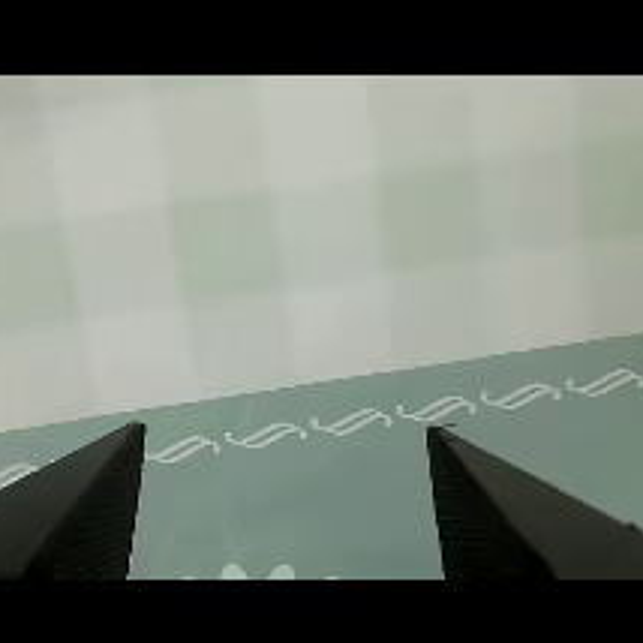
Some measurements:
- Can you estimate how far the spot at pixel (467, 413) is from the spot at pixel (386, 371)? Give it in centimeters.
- 3.7 centimeters
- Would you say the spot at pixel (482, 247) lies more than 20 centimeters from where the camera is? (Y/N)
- Y
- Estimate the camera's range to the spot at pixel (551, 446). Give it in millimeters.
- 295 millimeters
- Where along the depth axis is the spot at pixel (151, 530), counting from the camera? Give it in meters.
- 0.286 meters
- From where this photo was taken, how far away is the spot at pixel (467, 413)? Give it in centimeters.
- 28.9 centimeters
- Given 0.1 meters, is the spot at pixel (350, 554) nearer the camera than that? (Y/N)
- N
